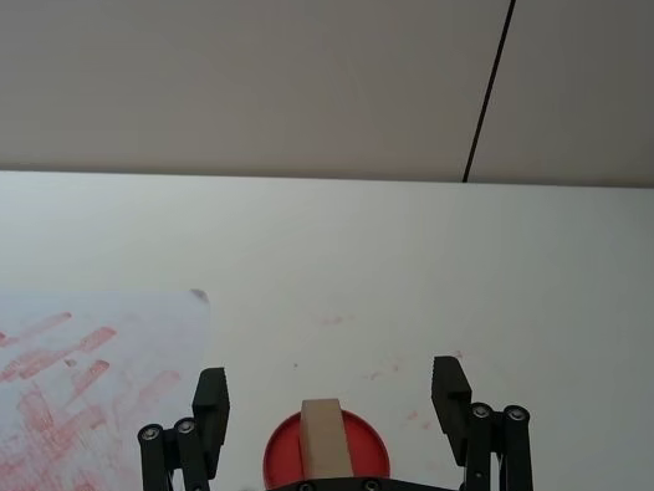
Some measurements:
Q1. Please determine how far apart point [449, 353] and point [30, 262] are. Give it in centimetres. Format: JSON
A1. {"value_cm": 30.4}

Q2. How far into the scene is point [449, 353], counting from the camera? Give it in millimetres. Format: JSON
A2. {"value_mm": 317}

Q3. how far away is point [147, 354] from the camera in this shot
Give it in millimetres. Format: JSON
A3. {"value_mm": 296}

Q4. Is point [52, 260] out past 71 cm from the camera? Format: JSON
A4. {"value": false}

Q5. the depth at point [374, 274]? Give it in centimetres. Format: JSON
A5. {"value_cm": 37.4}

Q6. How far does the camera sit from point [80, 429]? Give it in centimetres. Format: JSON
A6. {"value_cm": 25.4}

